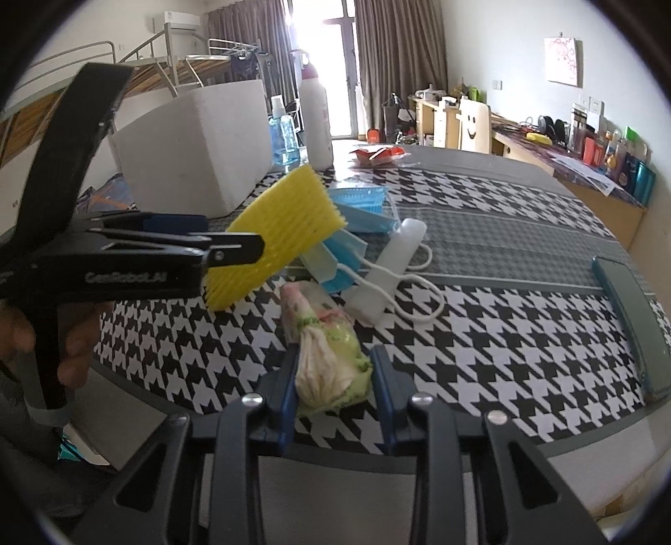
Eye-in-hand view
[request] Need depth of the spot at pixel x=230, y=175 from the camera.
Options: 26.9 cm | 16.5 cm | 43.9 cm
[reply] 26.9 cm
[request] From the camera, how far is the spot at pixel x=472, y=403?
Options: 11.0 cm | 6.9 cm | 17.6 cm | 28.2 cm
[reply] 11.0 cm
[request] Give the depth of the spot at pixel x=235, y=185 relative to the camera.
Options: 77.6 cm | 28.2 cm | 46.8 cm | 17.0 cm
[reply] 28.2 cm
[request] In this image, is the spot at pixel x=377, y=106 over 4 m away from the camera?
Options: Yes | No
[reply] No
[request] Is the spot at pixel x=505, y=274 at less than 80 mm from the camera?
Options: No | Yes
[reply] No
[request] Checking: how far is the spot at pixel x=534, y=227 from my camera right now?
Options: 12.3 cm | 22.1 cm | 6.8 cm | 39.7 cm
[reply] 22.1 cm
